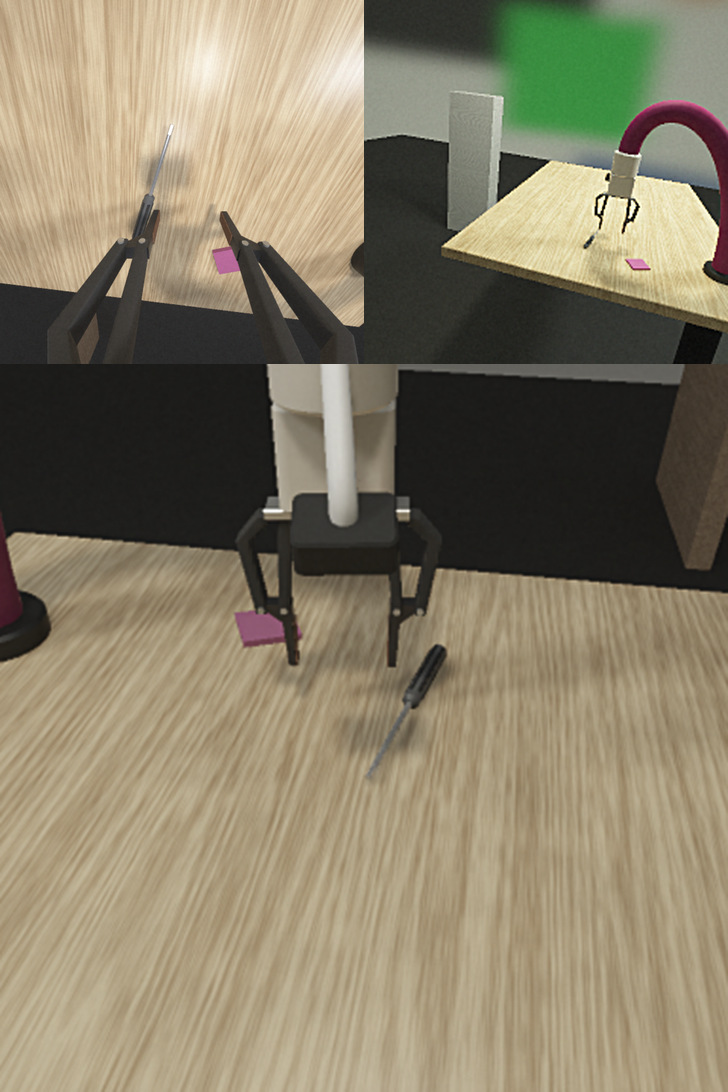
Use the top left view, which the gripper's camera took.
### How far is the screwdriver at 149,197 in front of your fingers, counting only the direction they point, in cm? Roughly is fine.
3cm

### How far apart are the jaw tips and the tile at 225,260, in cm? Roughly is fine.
12cm

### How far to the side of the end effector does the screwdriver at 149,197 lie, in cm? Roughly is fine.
5cm to the left

